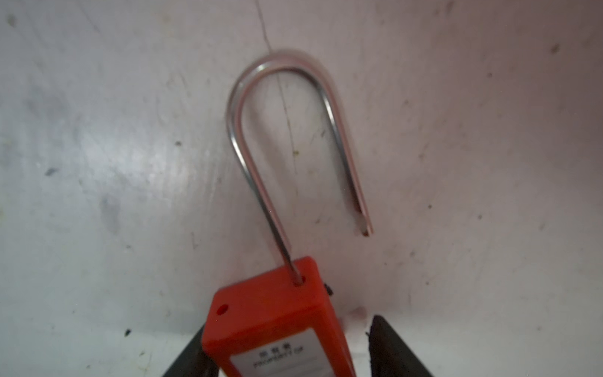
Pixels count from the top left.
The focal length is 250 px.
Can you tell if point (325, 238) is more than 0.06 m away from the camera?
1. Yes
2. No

1. Yes

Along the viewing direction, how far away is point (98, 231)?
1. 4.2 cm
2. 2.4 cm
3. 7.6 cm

3. 7.6 cm

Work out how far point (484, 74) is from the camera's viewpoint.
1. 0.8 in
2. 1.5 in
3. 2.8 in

3. 2.8 in

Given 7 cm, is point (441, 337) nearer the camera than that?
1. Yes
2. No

2. No

